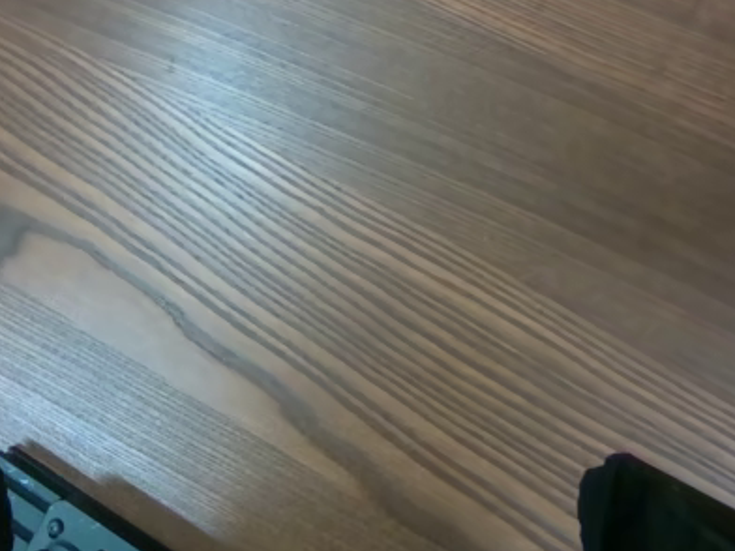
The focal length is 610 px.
(1) Give the depth of the wooden table at pixel (323, 216) relative to the camera.
Solution: 35.2 centimetres.
(2) How far does the camera sit from the point at (42, 162)?
Solution: 36.1 centimetres.
(3) If I'm looking through this camera, how far away is the point at (449, 476)?
Solution: 33.5 centimetres.
(4) Distance of the point at (156, 201) from the lens?
Solution: 35.6 centimetres.
(5) please estimate depth for the point at (317, 538)
Solution: 33.3 centimetres.
(6) Depth of the point at (272, 192) from the viewer?
Solution: 35.4 centimetres.
(7) quick q: the point at (484, 36) under 70 centimetres from the cam? Write 1 for yes and 0 for no.
Solution: 1
(8) What is the Euclidean distance between the point at (272, 192) and the wooden table at pixel (323, 216)?
Solution: 3.3 centimetres.
